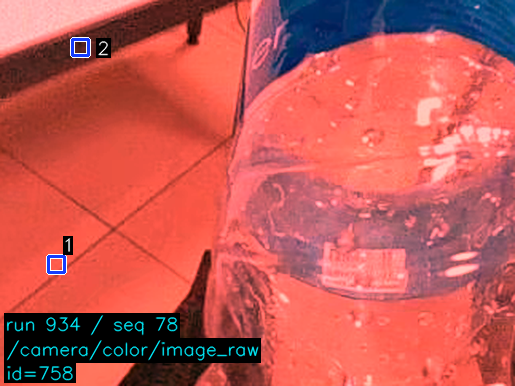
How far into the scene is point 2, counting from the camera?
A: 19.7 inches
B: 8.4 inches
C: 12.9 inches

B

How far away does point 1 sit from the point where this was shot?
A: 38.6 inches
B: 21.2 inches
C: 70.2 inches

A

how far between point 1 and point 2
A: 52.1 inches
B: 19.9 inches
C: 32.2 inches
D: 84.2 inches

C

